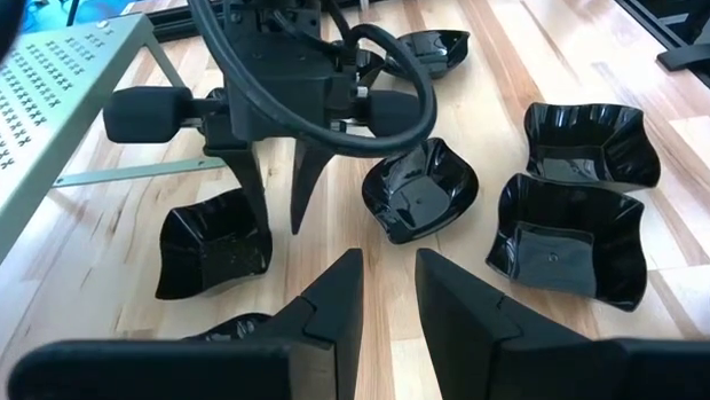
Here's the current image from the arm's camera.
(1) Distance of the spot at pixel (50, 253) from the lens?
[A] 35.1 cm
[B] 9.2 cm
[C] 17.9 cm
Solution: A
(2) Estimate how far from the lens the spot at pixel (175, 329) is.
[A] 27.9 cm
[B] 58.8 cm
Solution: A
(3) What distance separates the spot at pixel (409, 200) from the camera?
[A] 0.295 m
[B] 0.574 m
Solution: A
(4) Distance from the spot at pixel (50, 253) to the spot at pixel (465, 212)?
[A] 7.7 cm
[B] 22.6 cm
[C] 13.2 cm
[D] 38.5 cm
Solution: D
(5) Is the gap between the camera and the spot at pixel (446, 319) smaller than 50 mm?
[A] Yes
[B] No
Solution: B
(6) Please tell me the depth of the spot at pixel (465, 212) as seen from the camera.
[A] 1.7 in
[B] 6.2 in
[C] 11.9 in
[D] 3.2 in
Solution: C
